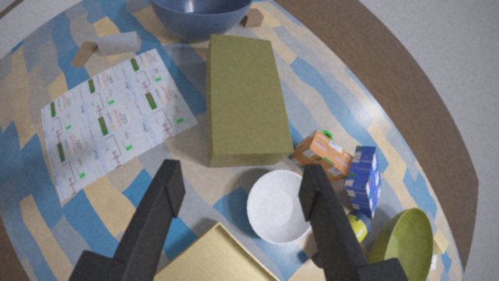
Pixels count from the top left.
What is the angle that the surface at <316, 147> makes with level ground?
1 deg
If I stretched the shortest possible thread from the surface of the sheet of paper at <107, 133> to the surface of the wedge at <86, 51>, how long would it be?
4 cm
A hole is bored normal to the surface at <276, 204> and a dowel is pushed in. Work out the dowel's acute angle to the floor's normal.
0 deg
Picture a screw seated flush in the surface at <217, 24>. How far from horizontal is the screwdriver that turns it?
12 deg
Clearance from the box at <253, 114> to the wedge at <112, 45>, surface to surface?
15 cm
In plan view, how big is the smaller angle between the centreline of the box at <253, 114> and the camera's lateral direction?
84 deg
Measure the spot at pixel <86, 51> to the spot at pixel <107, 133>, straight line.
23 cm
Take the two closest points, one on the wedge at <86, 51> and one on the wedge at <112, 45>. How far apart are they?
2 cm
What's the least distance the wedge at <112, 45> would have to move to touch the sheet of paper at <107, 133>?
1 cm
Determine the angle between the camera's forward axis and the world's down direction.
25 deg
